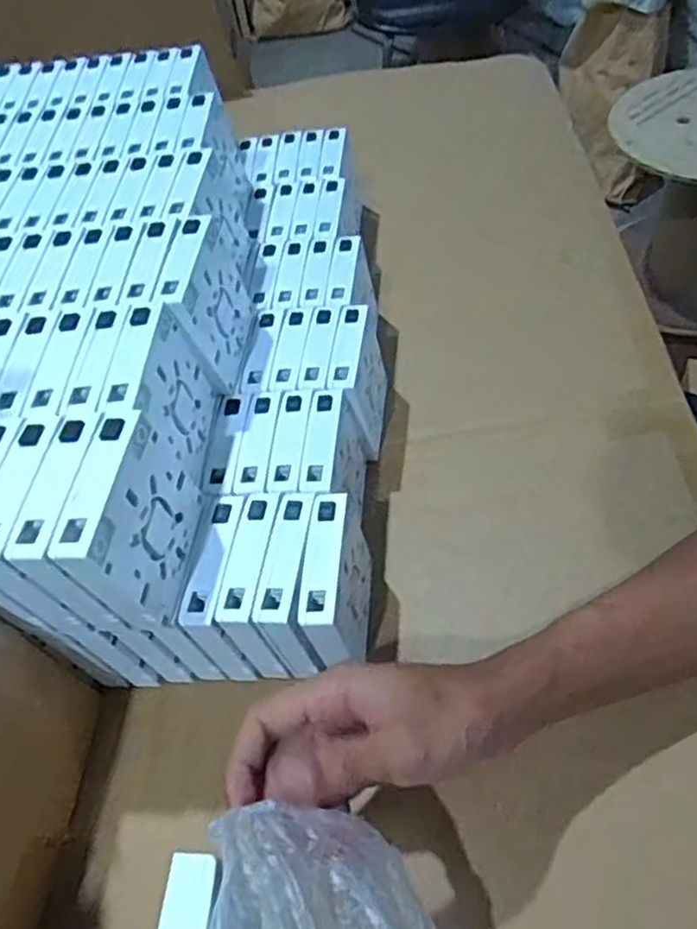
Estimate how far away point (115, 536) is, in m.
0.35
